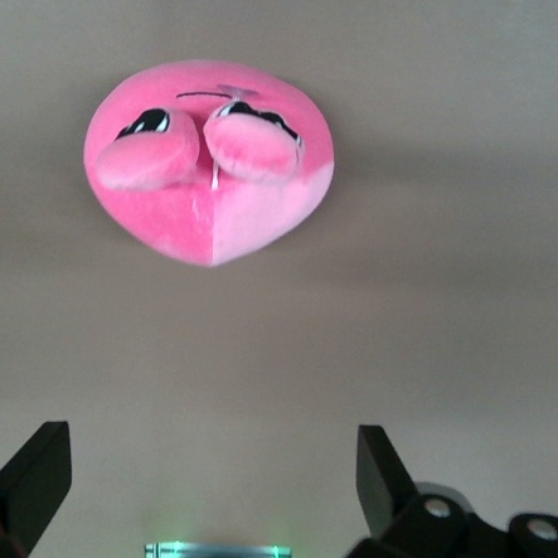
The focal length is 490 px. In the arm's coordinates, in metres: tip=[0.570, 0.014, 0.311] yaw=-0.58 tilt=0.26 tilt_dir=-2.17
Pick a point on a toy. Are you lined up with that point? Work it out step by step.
Toy: at (236, 155)
Where the gripper would land: (233, 241)
Error right in the image ≈ 0.005 m
Error up in the image ≈ 0.071 m
Image right, in the arm's axes = (cos(yaw), sin(yaw)) = (cos(-0.58), sin(-0.58)) = (0.836, -0.548)
Image up, in the arm's axes = (-sin(yaw), cos(yaw)) = (0.548, 0.836)
Move = error right · image right + error up · image up = 0.005 · (0.836, -0.548) + 0.071 · (0.548, 0.836) = (0.043, 0.057) m
Target = tip + move = (0.570, 0.014) + (0.043, 0.057) = (0.613, 0.071) m
Length of the move = √(0.043² + 0.057²) = 0.071 m
Lined up (within 0.02 m)? 0.071 ≥ 0.02, so no
